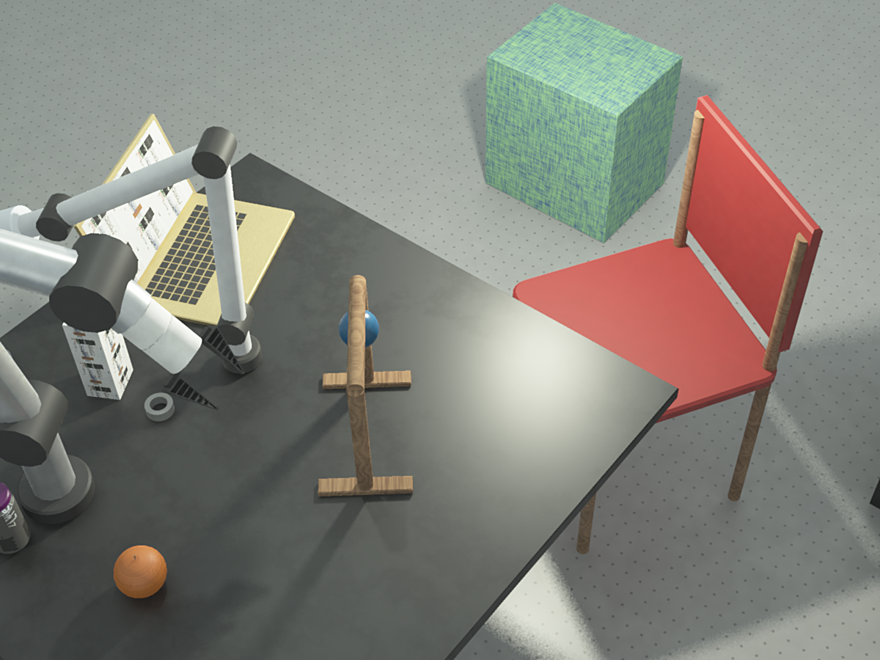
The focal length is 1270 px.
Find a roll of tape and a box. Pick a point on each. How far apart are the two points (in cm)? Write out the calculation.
Roll of tape: at (161, 413), depth ≈ 224.8 cm
Box: at (100, 361), depth ≈ 221.8 cm
Gap across the image ≈ 13.5 cm
Depth gap = 224.8 - 221.8 = 3.0 cm
Straight-line distance = √(gap across the image² + depth gap²) = √(13.5² + 3.0²) = 13.8 cm
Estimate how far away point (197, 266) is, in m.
2.501
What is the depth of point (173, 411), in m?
2.271
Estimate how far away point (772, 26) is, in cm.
411.0
